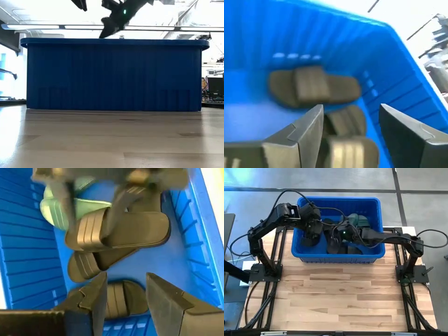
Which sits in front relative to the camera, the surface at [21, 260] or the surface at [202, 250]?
the surface at [202, 250]
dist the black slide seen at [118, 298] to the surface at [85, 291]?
approximately 348 mm
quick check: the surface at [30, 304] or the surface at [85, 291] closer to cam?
the surface at [85, 291]
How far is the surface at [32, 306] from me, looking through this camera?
approximately 380 mm
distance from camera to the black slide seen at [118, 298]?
approximately 404 mm
